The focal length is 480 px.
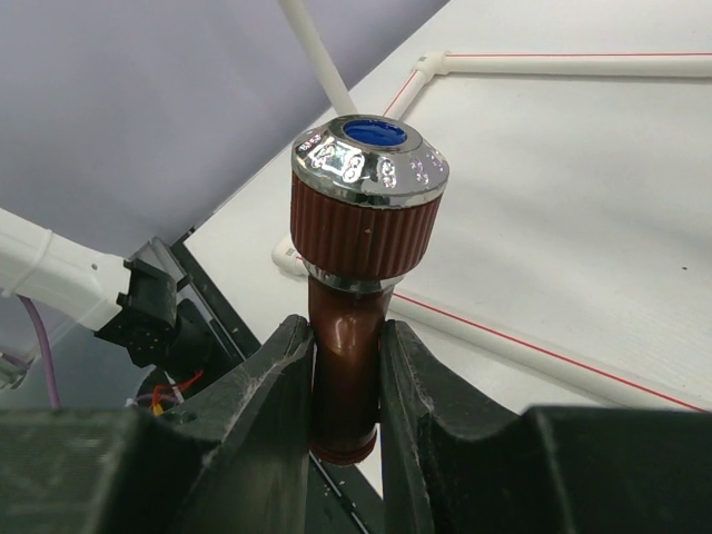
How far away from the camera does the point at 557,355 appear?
1.367ft

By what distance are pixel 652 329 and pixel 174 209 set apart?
2.258 ft

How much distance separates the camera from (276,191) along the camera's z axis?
0.733 meters

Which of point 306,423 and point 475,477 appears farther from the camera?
point 306,423

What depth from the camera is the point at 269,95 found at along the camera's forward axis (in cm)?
79.1

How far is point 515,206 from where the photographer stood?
529 millimetres

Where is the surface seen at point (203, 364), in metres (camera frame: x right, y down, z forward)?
(-0.182, 0.116, 0.570)

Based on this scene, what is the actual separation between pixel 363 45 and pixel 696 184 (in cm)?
60.2

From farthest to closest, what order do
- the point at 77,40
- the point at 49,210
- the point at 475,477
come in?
the point at 49,210
the point at 77,40
the point at 475,477

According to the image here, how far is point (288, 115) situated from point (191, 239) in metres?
0.272

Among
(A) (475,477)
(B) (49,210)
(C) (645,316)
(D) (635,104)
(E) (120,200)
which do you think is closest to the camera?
(A) (475,477)

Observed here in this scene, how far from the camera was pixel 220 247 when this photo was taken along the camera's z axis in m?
0.716

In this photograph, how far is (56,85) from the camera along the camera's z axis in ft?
2.010

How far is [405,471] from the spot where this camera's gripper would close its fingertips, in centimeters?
6.9

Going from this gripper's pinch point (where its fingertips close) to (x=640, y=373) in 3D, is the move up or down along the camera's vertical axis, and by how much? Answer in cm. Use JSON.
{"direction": "down", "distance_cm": 6.8}

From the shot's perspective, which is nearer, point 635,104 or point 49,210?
point 635,104

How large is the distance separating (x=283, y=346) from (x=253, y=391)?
0.026 m

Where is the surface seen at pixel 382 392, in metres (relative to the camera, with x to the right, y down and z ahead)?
(0.007, 0.033, 0.126)

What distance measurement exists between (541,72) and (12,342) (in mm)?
866

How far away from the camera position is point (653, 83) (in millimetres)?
540

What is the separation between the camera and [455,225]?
0.550 metres

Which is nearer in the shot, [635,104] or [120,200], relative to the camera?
[635,104]

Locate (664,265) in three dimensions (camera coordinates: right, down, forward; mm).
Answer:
(274, -2, 423)

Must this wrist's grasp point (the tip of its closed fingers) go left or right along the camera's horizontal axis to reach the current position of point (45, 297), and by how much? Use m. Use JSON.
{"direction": "left", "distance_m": 0.283}

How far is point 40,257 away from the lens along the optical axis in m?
0.419

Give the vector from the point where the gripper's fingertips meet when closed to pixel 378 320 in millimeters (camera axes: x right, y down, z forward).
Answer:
(9, -3, -21)

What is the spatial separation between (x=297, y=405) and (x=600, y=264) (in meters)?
0.424
